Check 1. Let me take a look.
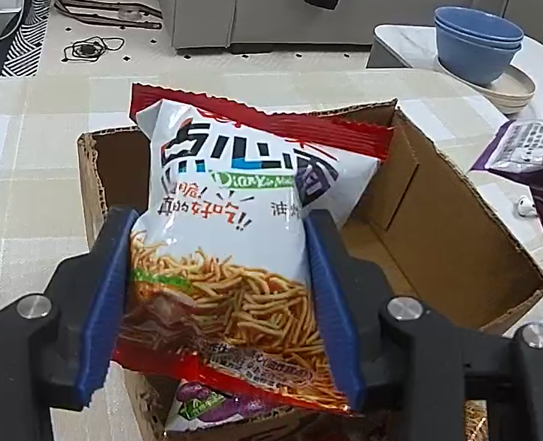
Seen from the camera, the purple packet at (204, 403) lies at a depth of 0.240 metres.
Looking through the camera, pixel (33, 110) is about 0.488 metres away.
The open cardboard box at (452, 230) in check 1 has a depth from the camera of 0.336 metres.
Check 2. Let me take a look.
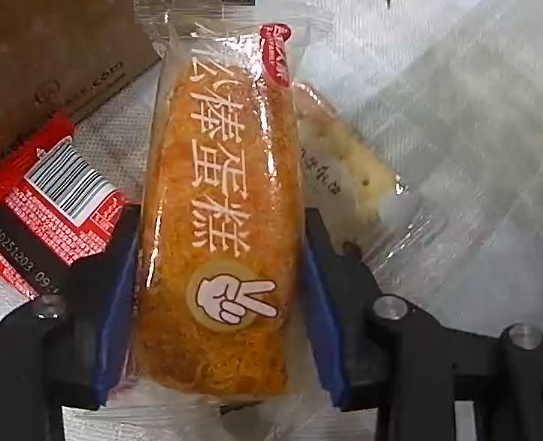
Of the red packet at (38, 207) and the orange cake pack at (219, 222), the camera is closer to the orange cake pack.
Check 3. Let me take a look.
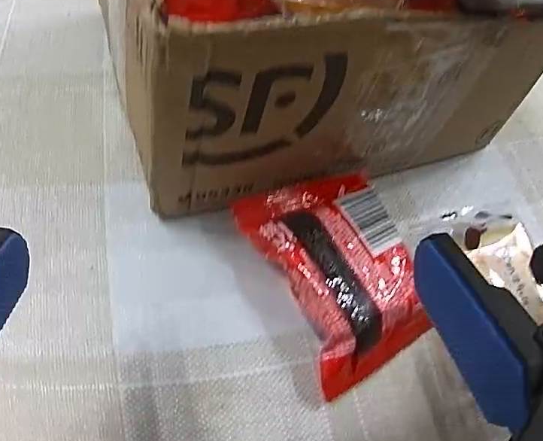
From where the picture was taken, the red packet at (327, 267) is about 0.227 metres away.
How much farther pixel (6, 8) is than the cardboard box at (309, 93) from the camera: 0.137 metres.
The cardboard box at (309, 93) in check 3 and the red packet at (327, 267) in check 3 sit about 0.086 metres from each other.
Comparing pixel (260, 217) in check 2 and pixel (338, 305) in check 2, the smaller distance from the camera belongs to pixel (338, 305) in check 2.
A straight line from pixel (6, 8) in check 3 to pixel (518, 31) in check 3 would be 0.393 metres long.
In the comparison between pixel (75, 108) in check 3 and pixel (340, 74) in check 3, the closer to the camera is pixel (340, 74) in check 3.
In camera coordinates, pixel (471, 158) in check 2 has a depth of 0.238 metres.
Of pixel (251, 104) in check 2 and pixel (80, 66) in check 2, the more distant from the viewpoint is pixel (80, 66) in check 2.
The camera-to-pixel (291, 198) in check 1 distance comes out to 0.127 metres.
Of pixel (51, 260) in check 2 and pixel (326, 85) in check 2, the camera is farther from pixel (326, 85) in check 2.
